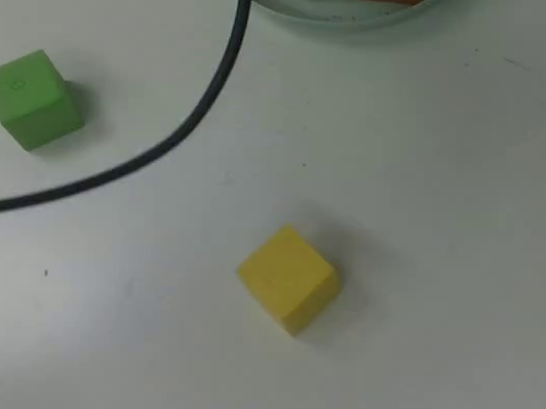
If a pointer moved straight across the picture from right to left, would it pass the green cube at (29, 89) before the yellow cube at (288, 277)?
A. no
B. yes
A. no
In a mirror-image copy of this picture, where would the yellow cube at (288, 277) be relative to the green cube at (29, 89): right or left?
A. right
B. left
B. left
